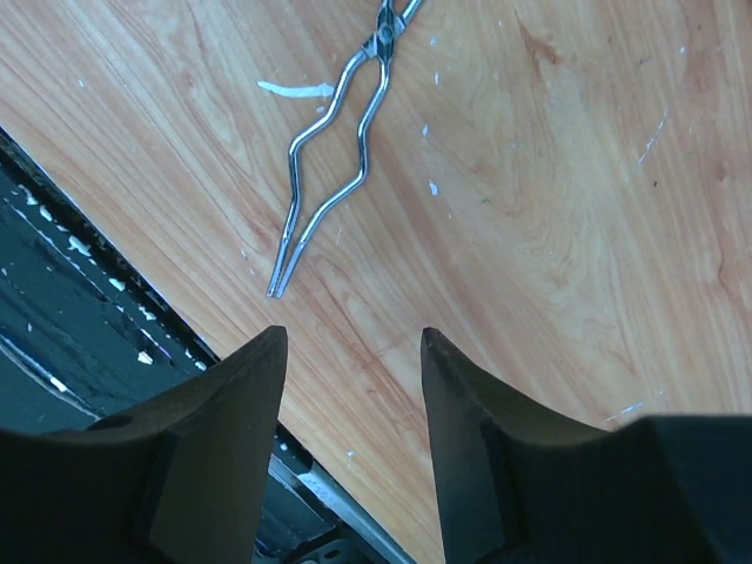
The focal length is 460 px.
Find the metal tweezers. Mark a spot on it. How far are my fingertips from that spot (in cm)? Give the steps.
Where the fingertips would meet: at (352, 339), depth ≈ 14.9 cm
Metal tweezers: at (390, 24), depth ≈ 17.9 cm
Forward = object depth - fingertip depth = 17.9 - 14.9 = 3.0 cm
Right of the fingertips ≈ 1.4 cm
Down from the fingertips ≈ -12.0 cm
Total distance = √(forward² + right² + down²) = √(3.0² + 1.4² + (-12.0)²) = 12.4 cm
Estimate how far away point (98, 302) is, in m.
0.219
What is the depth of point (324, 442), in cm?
26.8
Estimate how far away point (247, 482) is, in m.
0.103
